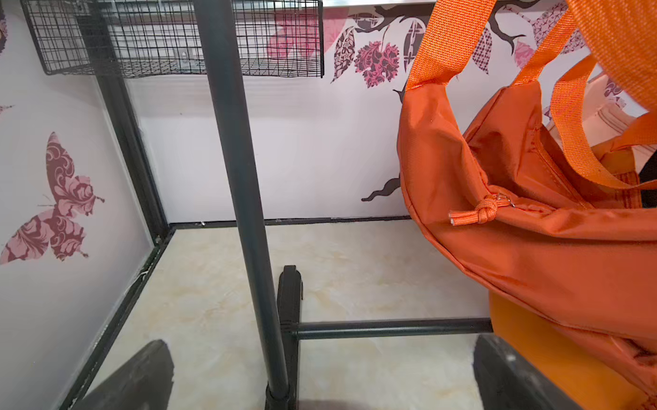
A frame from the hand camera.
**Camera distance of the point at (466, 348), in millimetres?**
about 470 mm

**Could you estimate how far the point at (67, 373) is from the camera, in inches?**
about 18.3 in

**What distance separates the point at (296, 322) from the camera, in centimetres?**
about 47.0 cm

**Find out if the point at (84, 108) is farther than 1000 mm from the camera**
no

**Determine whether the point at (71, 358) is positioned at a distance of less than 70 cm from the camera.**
yes

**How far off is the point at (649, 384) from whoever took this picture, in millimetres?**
about 229 mm

